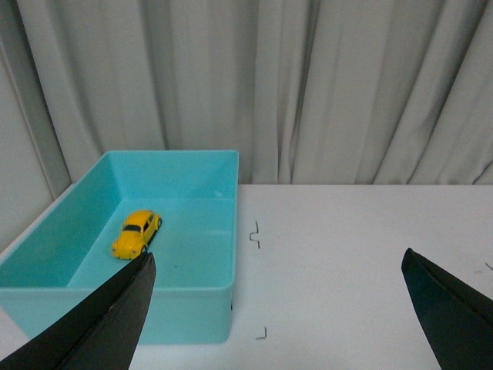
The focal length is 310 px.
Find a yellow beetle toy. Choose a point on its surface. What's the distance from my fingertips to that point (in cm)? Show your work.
Where the fingertips would meet: pixel (273, 254), depth ≈ 10.2 cm
Yellow beetle toy: pixel (136, 233), depth ≈ 44.4 cm
Ahead = object depth - fingertip depth = 44.4 - 10.2 = 34.2 cm
Right of the fingertips ≈ -16.7 cm
Down from the fingertips ≈ 4.3 cm
Straight-line distance = √(ahead² + right² + down²) = √(34.2² + (-16.7)² + 4.3²) = 38.3 cm
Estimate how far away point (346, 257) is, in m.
0.47
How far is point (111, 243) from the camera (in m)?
0.48
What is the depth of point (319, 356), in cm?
34.0
